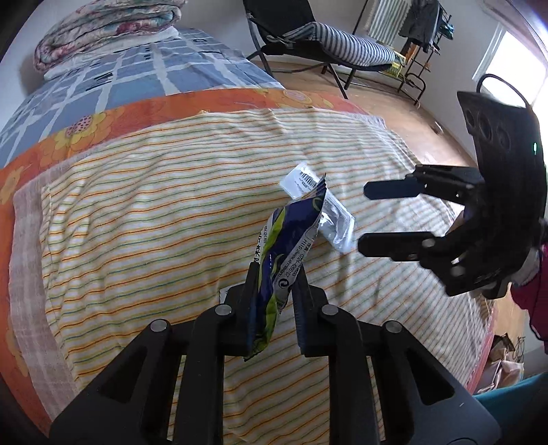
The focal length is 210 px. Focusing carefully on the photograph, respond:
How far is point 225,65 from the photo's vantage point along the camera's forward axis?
0.430m

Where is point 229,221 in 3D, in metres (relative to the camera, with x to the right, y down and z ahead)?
(-0.035, 0.004, 0.161)

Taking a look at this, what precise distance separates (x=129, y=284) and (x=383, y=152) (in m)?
0.363

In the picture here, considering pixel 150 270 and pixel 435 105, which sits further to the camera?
pixel 435 105

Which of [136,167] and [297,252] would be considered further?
[136,167]

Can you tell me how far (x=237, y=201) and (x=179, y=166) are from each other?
65 millimetres

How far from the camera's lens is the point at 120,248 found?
123mm

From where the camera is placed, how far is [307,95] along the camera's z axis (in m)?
0.392

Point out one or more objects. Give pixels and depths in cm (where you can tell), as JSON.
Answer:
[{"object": "wooden floor", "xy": [427, 130], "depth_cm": 152.2}, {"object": "folded floral quilt", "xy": [102, 27]}, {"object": "striped sheet", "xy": [154, 212], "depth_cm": 14.6}, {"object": "blue checked sheet", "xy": [136, 68], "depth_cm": 37.6}, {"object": "orange floral blanket", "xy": [212, 102], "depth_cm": 27.9}, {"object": "clothes rack", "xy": [421, 30]}]

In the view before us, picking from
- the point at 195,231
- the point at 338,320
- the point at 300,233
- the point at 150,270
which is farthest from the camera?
the point at 195,231

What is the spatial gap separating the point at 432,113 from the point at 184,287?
10.227 ft

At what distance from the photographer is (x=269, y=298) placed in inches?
3.73

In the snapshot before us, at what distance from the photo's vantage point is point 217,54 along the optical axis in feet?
1.574

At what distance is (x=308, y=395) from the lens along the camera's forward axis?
103mm

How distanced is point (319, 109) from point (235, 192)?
0.734 ft

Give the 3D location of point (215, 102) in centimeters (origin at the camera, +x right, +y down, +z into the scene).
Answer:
(-9.0, -17.3, 28.1)

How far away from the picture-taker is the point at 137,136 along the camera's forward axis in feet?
0.589

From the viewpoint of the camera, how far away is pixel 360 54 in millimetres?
631
